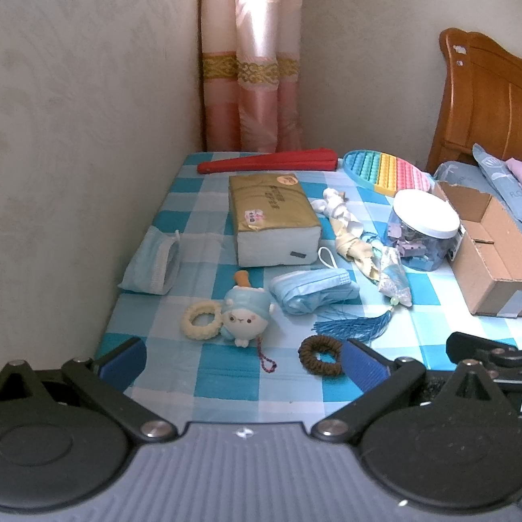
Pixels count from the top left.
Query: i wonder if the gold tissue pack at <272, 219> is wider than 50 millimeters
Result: yes
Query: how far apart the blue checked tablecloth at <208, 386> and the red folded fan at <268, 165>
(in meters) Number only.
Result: 0.420
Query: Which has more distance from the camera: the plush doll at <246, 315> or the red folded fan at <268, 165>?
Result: red folded fan
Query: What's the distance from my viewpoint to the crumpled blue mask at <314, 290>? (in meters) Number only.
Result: 0.282
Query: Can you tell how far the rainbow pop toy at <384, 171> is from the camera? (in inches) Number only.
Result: 21.2
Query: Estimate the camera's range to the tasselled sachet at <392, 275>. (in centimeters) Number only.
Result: 30.2
